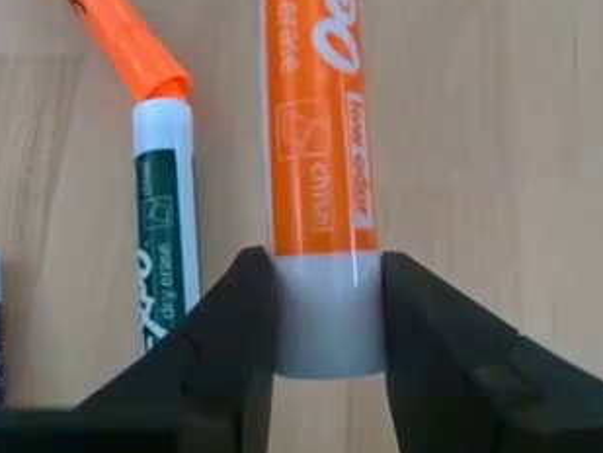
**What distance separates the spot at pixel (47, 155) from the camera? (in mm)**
200 mm.

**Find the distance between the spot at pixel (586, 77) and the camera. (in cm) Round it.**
20 cm.

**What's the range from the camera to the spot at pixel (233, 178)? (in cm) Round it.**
19 cm.

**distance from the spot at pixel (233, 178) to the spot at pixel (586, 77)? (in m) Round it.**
0.11 m.

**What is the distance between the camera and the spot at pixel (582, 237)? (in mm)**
183 mm.

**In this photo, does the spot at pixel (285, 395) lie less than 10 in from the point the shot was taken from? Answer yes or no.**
Yes.

